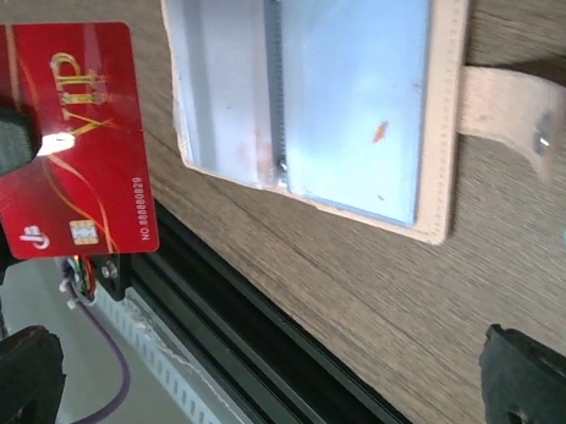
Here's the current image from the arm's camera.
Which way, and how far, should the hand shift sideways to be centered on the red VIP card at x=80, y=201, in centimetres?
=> 6.6 cm to the left, approximately.
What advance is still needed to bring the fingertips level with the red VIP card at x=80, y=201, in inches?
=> The red VIP card at x=80, y=201 is 2.9 in ahead.
